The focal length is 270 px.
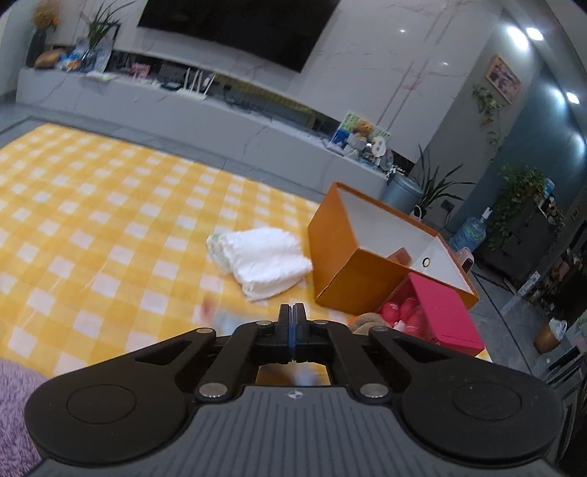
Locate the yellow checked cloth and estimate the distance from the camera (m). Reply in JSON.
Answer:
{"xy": [92, 220], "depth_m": 0.309}

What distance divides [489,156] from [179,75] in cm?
264.8

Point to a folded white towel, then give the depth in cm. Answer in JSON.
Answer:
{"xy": [262, 259], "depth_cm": 37.7}

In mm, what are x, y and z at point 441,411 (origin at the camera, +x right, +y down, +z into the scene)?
(34, 38, 48)

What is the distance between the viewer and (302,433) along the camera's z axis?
4.8 centimetres

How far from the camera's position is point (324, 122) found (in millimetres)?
1828

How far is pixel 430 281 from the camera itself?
14.12 inches

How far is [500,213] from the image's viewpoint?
2193 mm

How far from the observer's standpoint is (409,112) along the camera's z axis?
1.772 meters

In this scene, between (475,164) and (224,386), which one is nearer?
(224,386)

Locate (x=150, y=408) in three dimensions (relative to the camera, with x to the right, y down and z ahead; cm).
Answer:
(-3.4, 3.8, 4.9)

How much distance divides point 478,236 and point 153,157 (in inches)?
105.14

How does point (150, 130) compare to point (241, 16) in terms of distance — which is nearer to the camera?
point (241, 16)

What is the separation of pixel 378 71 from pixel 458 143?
0.948 metres

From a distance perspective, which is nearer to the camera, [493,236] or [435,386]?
[435,386]

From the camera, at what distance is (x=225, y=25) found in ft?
4.111

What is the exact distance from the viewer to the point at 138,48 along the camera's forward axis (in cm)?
130.7

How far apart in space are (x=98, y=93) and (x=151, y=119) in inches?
18.17

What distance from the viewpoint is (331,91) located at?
65.80 inches

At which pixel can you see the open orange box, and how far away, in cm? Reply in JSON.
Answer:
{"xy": [370, 253], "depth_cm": 34.0}
